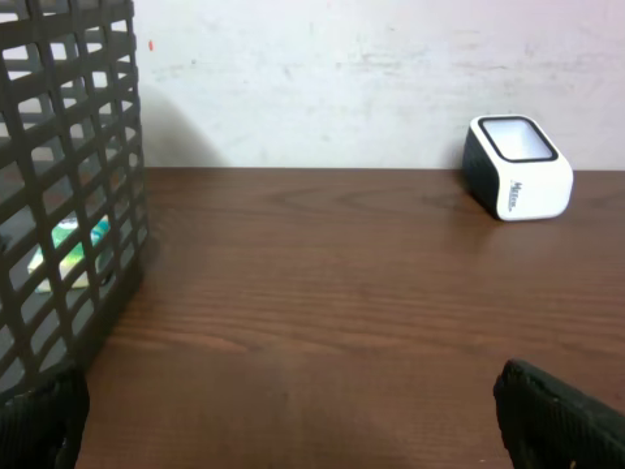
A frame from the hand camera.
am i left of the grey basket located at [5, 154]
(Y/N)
N

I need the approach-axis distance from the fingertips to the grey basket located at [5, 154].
Roughly 116 mm

